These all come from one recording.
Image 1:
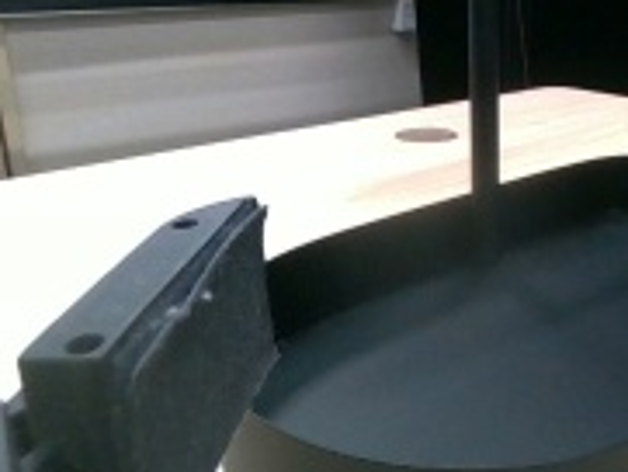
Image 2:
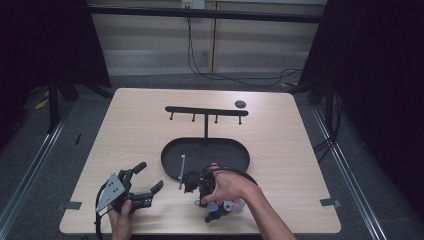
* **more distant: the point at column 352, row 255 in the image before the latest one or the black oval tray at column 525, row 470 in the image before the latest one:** the point at column 352, row 255 in the image before the latest one
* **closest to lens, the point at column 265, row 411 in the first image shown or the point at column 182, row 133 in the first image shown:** the point at column 265, row 411 in the first image shown
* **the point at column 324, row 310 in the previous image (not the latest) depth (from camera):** 29.0 cm
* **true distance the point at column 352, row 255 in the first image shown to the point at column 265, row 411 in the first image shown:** 7.5 cm
